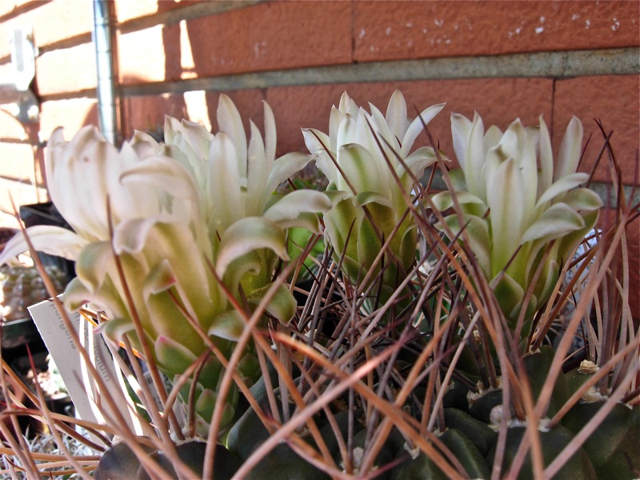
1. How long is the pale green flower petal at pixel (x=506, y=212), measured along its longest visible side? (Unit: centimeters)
2.9 centimeters
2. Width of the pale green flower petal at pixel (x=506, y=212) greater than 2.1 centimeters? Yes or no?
no
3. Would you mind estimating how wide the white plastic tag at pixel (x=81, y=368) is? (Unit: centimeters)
1.8 centimeters
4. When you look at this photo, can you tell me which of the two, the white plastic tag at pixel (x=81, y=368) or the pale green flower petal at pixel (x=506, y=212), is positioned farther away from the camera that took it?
the white plastic tag
